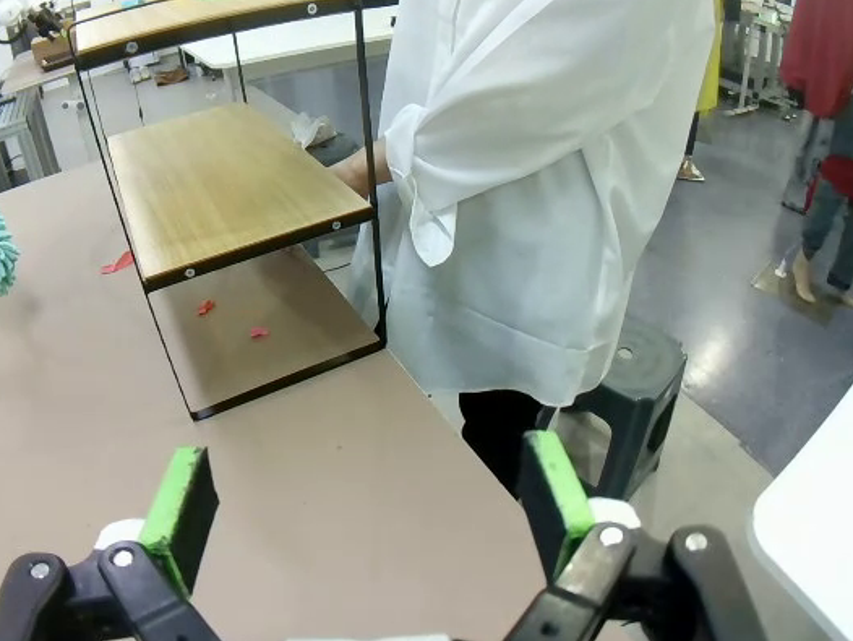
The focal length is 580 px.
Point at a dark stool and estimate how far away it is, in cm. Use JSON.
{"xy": [636, 400], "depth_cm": 104.1}
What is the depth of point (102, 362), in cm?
60.7
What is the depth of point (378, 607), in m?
0.365
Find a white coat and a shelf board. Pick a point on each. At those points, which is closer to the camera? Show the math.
White coat: pixel (545, 64), depth ≈ 38.4 cm
Shelf board: pixel (221, 190), depth ≈ 55.2 cm
Compare the depths: 38.4 < 55.2
Answer: white coat
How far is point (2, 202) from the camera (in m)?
1.019
